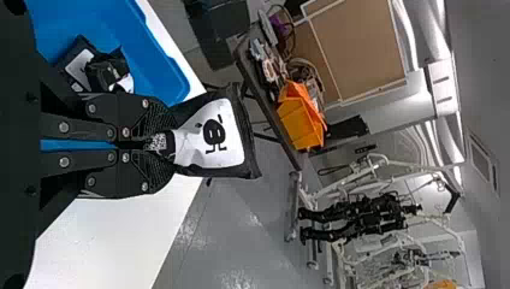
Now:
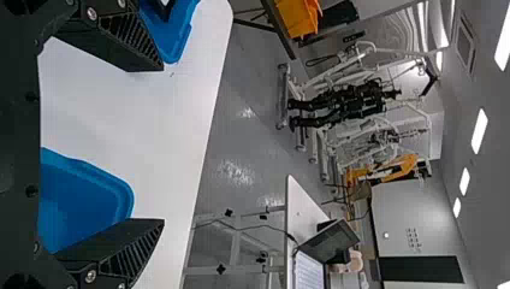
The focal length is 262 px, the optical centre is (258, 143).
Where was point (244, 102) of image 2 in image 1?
[249, 210]
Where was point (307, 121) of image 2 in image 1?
[319, 233]
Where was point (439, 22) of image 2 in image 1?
[449, 138]
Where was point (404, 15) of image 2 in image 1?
[414, 131]
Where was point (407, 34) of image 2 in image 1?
[419, 148]
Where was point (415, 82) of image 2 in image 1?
[436, 198]
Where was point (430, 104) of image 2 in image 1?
[457, 221]
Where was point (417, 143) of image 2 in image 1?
[452, 269]
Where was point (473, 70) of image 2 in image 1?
[498, 186]
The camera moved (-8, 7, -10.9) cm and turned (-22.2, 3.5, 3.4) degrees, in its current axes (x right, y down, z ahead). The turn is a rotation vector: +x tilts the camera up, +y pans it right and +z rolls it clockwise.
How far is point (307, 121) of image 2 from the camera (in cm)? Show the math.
In image 1: (319, 233)
Lens distortion: small
With the camera's turn undone = (319, 233) rotated by (22.2, -3.5, -3.4) degrees = (302, 125)
Disparity in x = 302 - 307 = -5 px, too small to triangulate
Depth ≈ 342.7 cm
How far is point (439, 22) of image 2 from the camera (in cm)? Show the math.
In image 1: (449, 138)
Lens distortion: small
With the camera's turn undone = (449, 138) rotated by (22.2, -3.5, -3.4) degrees = (438, 21)
Disparity in x = 438 - 439 = -1 px, too small to triangulate
Depth ≈ 452.7 cm
